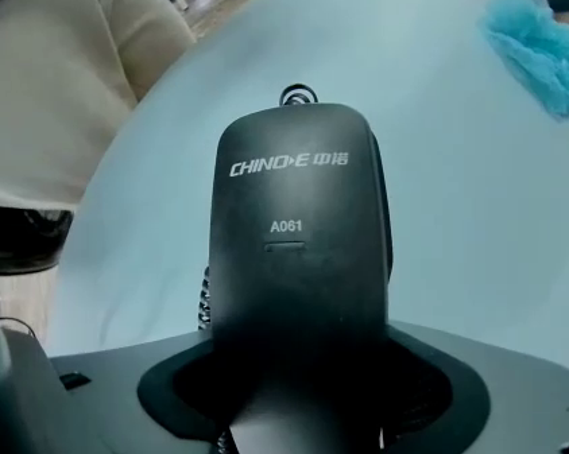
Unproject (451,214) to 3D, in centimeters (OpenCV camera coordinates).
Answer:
(9.4, -0.6, 9.3)

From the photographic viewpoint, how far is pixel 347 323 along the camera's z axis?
0.243 feet

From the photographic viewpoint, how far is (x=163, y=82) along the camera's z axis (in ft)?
0.491

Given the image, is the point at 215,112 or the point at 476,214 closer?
the point at 476,214

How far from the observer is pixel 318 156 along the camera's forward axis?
0.288ft

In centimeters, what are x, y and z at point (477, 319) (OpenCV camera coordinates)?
(11.1, 5.7, 8.2)

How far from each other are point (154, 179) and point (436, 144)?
0.189 m

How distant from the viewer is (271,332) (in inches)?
3.07

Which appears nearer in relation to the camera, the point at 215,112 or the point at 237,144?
the point at 237,144

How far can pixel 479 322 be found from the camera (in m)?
0.082

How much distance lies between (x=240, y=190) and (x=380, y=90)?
0.111m

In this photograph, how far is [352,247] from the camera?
7.9 centimetres

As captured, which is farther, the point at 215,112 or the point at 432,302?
the point at 215,112

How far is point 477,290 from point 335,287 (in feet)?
0.300

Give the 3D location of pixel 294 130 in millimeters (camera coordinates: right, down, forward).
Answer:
(4, -46, 92)

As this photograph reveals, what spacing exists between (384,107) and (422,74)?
0.154 ft

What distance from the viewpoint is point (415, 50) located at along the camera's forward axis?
0.106 metres

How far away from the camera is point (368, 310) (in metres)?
0.074

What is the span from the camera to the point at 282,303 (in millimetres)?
80

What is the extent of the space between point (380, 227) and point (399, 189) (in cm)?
3.9

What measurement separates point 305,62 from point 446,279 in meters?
0.171
